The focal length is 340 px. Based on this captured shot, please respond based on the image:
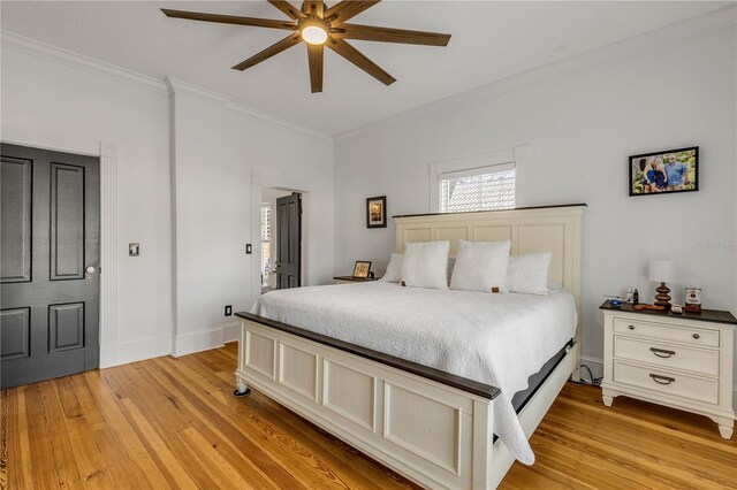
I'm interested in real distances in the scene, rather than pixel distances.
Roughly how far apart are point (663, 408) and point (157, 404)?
3.75m

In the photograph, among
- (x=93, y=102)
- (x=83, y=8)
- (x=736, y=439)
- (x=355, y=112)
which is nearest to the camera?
(x=736, y=439)

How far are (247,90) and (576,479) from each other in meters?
4.33

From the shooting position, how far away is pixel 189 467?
1.80 metres

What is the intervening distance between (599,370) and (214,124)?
4.67 metres

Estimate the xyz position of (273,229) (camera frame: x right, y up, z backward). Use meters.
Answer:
(-2.20, 0.36, -7.76)

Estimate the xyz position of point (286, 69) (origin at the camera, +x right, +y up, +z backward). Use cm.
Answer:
(-81, 172, -329)

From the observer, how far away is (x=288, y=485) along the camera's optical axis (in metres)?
1.66

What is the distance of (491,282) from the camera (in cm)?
286

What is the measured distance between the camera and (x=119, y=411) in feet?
7.87

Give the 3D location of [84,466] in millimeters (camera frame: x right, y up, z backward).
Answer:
(-1531, -1196, -1811)

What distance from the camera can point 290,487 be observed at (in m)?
1.65

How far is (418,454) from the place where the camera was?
5.09 feet

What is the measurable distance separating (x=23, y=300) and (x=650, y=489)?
449cm

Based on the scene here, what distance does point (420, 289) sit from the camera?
307 centimetres

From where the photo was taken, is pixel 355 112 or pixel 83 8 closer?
pixel 83 8

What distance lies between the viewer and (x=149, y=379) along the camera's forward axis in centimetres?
296

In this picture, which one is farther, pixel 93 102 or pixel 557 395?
pixel 93 102

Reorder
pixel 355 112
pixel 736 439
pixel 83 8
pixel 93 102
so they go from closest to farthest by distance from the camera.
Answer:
pixel 736 439, pixel 83 8, pixel 93 102, pixel 355 112

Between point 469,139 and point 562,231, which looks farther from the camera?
point 469,139

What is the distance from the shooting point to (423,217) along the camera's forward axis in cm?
410

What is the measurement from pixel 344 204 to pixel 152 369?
128 inches

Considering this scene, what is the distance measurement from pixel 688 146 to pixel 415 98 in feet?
8.31
